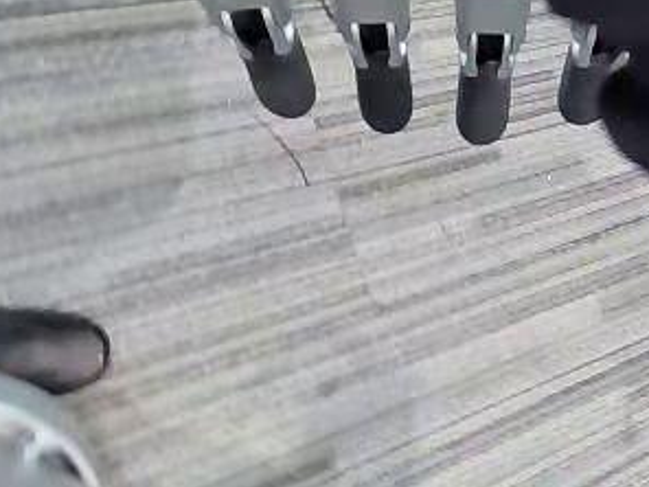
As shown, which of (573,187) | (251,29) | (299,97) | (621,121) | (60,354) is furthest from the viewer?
(573,187)

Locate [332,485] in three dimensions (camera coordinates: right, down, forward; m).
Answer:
(0.009, 0.212, 0.594)

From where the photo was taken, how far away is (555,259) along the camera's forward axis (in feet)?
2.12

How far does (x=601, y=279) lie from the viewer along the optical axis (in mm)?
657

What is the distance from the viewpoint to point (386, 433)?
606 mm

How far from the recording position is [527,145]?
2.131 ft

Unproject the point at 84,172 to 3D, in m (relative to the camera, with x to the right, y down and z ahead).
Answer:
(-0.179, -0.055, 0.573)

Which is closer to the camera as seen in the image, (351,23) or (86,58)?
(351,23)

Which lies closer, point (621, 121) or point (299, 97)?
point (621, 121)

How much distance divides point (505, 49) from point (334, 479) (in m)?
0.52

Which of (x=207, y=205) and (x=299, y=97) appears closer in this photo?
(x=299, y=97)

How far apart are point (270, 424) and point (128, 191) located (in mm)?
222

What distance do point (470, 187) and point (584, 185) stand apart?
0.13m

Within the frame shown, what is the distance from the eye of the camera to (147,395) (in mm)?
573

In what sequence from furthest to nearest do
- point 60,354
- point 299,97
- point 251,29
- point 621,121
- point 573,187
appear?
point 573,187
point 60,354
point 299,97
point 251,29
point 621,121

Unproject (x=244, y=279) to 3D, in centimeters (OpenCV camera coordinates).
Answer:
(-6.4, 3.1, 59.1)

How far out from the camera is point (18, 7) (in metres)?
0.57

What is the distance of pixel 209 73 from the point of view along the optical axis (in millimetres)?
595

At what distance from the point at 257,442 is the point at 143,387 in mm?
101

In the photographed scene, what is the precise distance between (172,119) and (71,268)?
14.0 cm

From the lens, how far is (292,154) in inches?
23.78

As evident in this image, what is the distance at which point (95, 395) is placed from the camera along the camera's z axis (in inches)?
22.30

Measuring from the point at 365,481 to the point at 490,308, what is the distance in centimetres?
19.6
